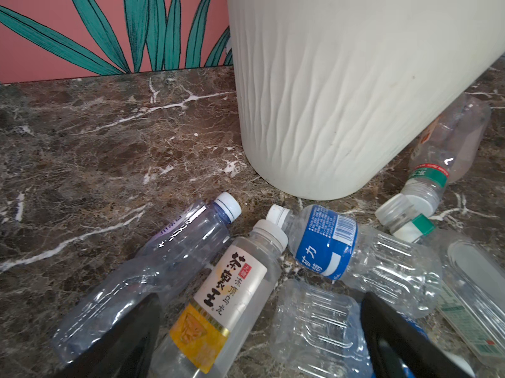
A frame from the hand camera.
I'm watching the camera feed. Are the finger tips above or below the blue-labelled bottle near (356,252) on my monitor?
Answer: below
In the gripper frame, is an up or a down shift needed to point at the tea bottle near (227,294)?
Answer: down
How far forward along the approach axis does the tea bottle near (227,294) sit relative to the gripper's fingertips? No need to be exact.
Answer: approximately 6 centimetres
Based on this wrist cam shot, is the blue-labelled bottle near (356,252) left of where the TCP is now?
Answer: nope
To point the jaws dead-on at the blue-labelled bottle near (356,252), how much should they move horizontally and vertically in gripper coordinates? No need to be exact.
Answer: right: 9 centimetres / down: 5 centimetres
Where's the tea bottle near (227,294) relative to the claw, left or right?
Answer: left
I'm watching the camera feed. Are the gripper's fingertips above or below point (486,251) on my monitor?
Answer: below
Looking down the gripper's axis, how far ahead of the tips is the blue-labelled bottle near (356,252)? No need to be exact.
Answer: approximately 8 centimetres
